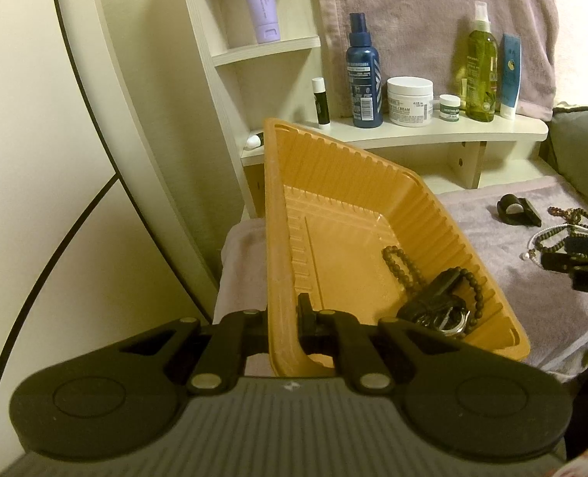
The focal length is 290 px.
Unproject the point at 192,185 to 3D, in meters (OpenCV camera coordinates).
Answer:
(-0.184, -0.096, 0.493)

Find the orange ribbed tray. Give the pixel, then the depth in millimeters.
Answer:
(375, 169), 320 millimeters

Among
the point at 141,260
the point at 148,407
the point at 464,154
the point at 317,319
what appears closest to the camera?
the point at 148,407

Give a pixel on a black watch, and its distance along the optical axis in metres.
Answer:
(437, 304), 0.228 metres

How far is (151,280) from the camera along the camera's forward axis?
19.77 inches

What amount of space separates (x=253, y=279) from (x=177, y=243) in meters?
0.269

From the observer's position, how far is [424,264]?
0.289 m

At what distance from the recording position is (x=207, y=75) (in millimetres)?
281

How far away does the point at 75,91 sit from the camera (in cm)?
30.2

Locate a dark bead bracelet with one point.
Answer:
[398, 260]

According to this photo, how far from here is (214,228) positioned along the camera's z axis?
56.3cm

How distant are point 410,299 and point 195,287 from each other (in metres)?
0.507

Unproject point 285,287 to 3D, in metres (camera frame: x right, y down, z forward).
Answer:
(-0.004, 0.021, 0.120)

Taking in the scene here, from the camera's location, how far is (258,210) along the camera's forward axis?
1.387 ft

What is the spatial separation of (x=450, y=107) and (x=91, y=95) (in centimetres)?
54.4

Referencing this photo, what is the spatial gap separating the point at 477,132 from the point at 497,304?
25.2 centimetres

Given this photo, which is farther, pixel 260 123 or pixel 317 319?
pixel 260 123

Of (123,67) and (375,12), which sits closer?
(375,12)

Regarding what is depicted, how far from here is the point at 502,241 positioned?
330 millimetres

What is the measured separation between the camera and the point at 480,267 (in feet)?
0.737
